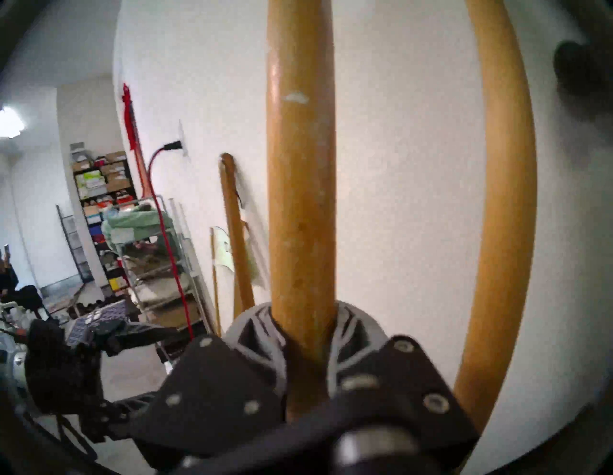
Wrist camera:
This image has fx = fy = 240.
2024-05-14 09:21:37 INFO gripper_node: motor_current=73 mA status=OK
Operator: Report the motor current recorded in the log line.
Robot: The recorded motor current is 73 mA.
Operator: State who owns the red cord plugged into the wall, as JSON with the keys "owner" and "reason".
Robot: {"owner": null, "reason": "The photo can't show who owns the cord."}
Operator: What's the distance from my viewpoint to the paint-flecked stick at pixel 300,198?
Robot: 8.7 centimeters
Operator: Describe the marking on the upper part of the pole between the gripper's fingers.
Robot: It has a small pale, whitish scuff or fleck on its yellow-brown surface.
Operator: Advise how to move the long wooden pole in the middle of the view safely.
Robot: Keep a firm grip on it and move it slowly, so that its ends don't hit the wall or the other pole nearby.
